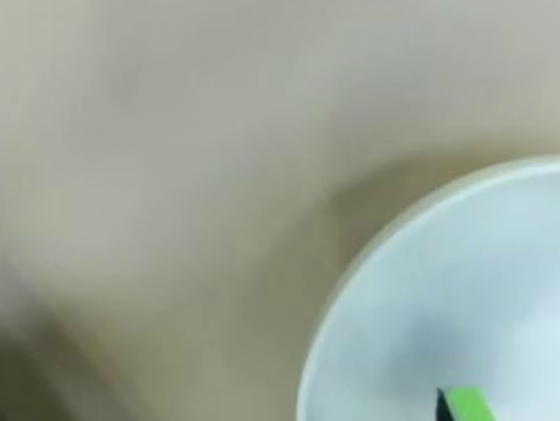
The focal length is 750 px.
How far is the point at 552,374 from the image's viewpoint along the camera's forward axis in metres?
0.184

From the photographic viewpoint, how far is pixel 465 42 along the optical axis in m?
0.195

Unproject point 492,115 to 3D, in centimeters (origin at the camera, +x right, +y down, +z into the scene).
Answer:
(5.8, -2.5, 20.0)

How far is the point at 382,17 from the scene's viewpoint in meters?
0.191

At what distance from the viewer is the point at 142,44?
187mm

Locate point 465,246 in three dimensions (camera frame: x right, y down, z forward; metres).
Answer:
(0.043, 0.009, 0.170)

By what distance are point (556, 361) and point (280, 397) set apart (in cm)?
7.8

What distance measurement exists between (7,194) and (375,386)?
0.352ft

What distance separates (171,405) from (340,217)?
7.2 centimetres

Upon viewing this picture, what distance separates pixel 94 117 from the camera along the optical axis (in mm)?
190

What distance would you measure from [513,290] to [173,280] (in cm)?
8.9

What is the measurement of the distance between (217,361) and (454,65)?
103mm

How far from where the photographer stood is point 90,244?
19.8 cm

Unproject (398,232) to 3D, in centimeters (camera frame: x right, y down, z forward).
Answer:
(2.5, 0.5, 15.9)

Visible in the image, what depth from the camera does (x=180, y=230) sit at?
0.199 metres

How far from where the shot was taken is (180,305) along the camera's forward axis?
0.670ft

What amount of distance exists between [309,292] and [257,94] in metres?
0.056

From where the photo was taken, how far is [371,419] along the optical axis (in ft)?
0.569
